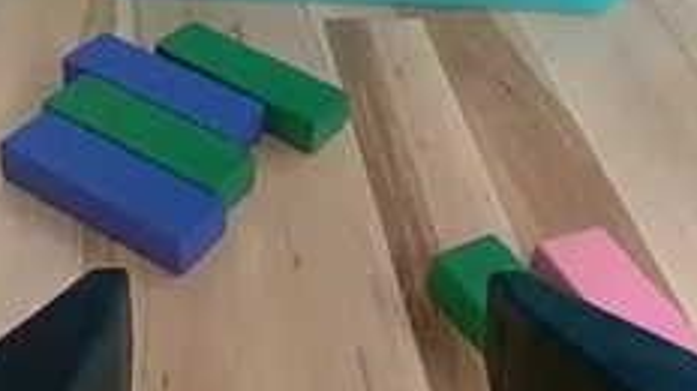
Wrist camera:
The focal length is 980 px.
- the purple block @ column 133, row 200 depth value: 30.6 cm
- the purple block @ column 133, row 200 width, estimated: 2.7 cm
